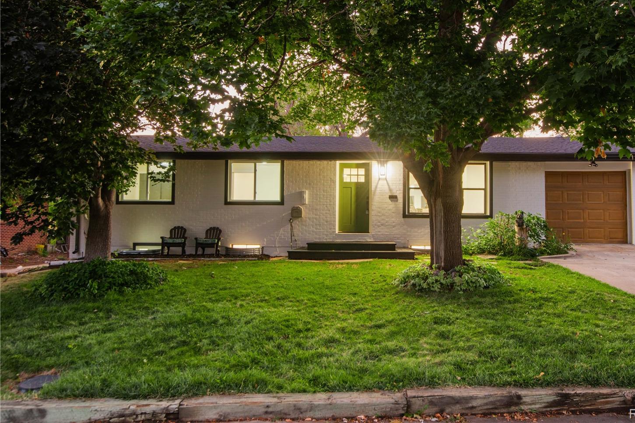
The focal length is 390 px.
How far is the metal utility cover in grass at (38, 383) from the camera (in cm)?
343.2
